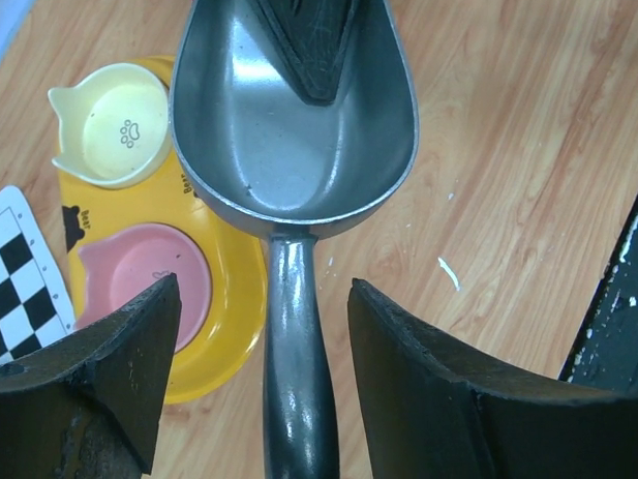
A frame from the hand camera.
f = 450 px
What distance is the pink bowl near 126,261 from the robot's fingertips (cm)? roughly 33.3 cm
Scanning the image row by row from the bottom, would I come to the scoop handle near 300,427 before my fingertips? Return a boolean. True.
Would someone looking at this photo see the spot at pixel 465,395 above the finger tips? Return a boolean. False.
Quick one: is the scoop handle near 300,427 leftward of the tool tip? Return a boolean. false
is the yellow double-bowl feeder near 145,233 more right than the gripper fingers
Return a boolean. false
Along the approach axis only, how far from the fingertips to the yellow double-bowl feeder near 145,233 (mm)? That'd be 192 mm.
